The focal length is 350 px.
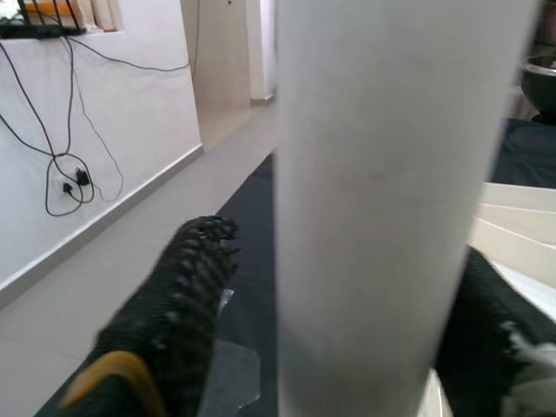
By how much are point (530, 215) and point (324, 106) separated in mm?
368

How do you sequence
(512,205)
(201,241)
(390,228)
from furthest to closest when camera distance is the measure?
(512,205) → (201,241) → (390,228)

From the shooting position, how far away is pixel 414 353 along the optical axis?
6.5cm

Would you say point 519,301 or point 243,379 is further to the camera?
point 243,379

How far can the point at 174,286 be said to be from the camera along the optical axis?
66 mm

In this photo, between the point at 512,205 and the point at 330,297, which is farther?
the point at 512,205

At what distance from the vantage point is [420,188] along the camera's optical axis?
0.052m

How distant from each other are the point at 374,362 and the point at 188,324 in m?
0.034

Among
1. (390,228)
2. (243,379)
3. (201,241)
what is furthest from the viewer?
(243,379)

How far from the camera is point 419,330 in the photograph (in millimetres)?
62

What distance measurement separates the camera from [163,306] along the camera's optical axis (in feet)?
0.203

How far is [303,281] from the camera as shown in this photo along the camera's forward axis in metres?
0.062

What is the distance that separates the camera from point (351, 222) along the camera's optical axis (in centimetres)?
5.5

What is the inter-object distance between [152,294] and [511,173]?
0.558m

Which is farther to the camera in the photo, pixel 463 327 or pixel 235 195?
pixel 235 195

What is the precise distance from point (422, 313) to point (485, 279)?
0.051 ft

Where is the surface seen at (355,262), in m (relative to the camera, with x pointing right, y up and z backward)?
(0.012, -0.009, -0.057)

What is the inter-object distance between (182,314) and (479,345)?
0.052 metres

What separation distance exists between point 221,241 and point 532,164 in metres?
0.586

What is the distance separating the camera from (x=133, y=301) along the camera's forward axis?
0.207ft

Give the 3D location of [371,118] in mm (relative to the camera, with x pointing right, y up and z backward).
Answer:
(13, 12, -49)

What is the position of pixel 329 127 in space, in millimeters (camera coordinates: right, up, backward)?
(7, 12, -51)

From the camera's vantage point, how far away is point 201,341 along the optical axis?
2.62 inches
